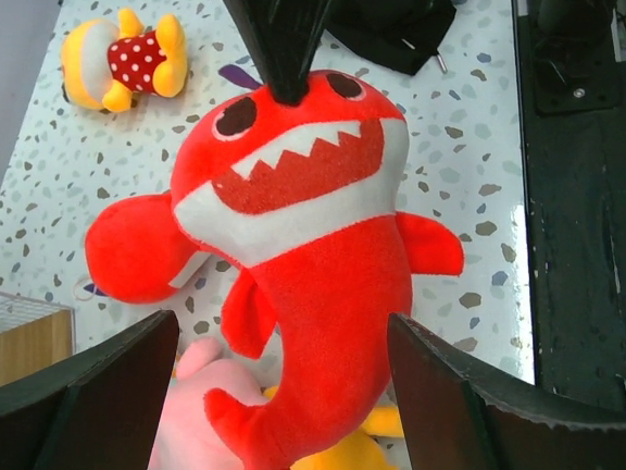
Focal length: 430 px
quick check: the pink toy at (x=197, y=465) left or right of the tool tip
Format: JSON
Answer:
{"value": "left"}
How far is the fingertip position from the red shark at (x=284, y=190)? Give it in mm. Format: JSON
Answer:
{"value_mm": 65}
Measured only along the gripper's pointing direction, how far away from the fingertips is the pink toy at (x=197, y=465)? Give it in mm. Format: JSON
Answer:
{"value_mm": 15}
